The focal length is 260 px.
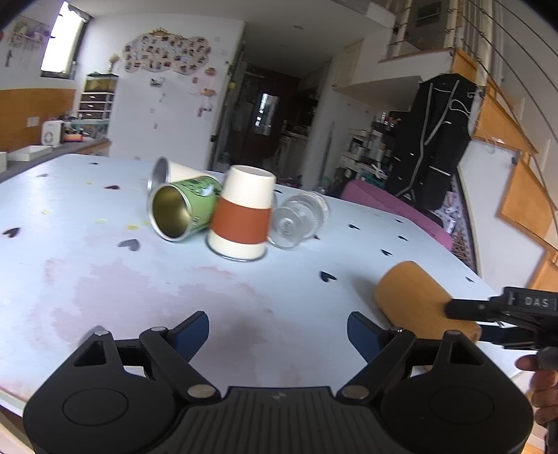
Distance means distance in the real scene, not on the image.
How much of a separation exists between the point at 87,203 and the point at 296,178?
264.8 centimetres

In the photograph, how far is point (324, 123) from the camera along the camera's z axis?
2342 millimetres

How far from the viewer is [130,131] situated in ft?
6.792

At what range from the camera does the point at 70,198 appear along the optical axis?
1.073ft

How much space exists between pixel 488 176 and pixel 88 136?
2847 mm

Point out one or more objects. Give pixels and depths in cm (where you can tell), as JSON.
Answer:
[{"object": "orange band", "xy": [242, 218]}, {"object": "white cup", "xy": [171, 171], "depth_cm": 34.6}, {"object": "green metal cup", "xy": [183, 211]}, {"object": "clear glass cup", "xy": [300, 220]}]

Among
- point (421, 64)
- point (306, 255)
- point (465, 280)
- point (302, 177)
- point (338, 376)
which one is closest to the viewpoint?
point (338, 376)

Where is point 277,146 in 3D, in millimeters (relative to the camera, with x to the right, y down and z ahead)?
(-19, -1904, 4299)

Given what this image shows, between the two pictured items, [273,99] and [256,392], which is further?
[273,99]

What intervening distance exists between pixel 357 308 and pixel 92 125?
8.661ft

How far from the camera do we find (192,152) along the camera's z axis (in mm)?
2321

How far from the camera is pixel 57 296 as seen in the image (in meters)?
0.166

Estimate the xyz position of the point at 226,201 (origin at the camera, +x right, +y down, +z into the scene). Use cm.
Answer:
(-6.0, -6.2, 29.3)

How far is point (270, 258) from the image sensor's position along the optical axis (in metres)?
0.340

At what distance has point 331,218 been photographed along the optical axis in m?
0.592

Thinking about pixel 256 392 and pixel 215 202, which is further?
pixel 215 202

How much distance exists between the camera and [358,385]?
0.207ft

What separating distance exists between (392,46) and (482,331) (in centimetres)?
189.7
